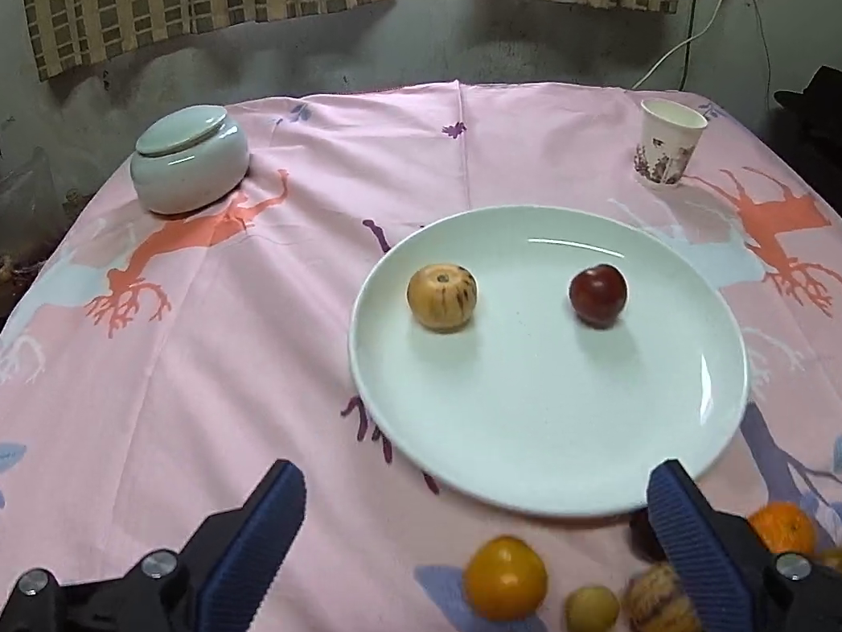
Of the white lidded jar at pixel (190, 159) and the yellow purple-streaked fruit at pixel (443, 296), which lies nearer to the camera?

The closer one is the yellow purple-streaked fruit.

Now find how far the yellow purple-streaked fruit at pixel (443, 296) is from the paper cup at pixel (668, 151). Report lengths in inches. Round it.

Around 12 in, point to point.

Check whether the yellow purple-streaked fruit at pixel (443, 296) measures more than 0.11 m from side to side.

nope

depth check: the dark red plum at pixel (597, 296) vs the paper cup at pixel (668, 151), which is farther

the paper cup

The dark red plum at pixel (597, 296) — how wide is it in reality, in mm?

Probably around 40 mm.

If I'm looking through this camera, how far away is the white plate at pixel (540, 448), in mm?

Roughly 273 mm from the viewpoint.

